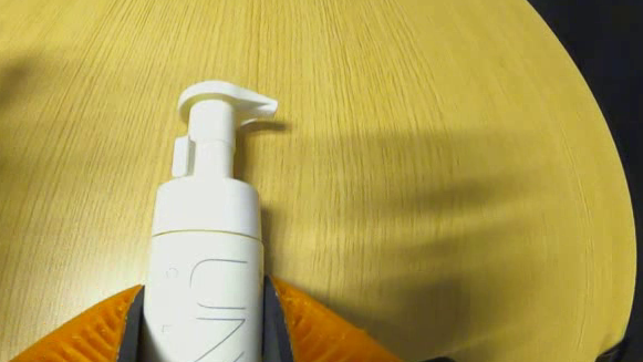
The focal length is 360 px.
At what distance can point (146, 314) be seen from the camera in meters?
0.113

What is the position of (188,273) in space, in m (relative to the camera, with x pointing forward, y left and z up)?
(0.117, 0.045, -0.039)

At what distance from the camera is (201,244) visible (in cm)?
12.2

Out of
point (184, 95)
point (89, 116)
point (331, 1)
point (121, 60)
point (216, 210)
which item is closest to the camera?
point (216, 210)

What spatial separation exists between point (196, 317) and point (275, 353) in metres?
0.031

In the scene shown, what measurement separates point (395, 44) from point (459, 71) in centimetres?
5.7

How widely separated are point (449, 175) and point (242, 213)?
0.133m

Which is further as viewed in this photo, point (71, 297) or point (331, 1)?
point (331, 1)

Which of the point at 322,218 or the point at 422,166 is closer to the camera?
the point at 322,218

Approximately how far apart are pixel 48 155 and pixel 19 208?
0.042 m

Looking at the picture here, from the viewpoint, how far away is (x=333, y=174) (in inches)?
7.63

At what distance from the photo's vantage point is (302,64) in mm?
227

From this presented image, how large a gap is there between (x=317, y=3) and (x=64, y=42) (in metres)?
0.212

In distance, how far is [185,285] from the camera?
115mm

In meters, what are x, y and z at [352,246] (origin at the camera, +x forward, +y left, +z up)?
(0.178, -0.017, -0.037)

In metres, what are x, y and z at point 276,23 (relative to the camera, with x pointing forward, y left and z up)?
(0.242, 0.028, 0.133)

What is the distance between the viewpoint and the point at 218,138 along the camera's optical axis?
0.494 ft

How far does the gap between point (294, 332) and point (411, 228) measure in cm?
9.8

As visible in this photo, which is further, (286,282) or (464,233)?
(464,233)

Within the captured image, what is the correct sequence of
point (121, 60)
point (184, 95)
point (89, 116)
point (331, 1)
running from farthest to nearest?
point (331, 1)
point (121, 60)
point (89, 116)
point (184, 95)

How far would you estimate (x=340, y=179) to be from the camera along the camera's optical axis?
19.3 cm

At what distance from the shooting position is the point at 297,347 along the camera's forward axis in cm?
10.5

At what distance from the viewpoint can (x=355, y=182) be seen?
19.4 centimetres
